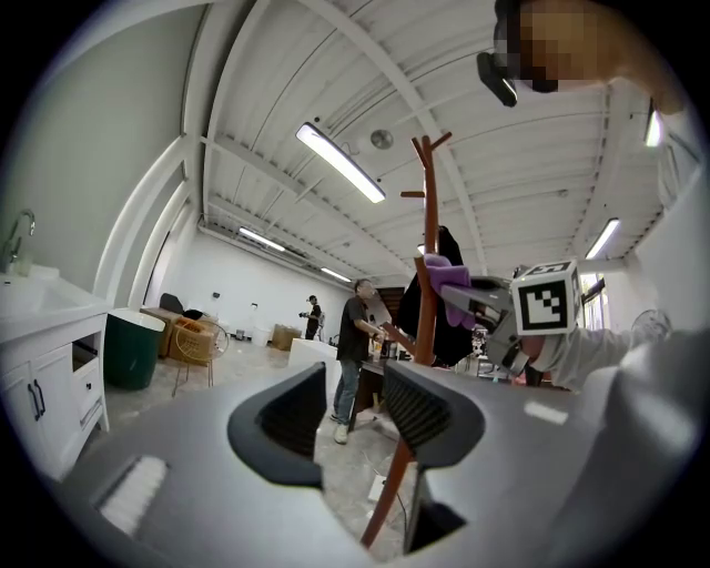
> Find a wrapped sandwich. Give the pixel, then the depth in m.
I don't see a wrapped sandwich.
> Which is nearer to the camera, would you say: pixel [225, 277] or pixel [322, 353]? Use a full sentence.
Checking pixel [225, 277] against pixel [322, 353], the one with less depth is pixel [322, 353].
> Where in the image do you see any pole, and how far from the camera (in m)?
[427, 301], 0.3 m
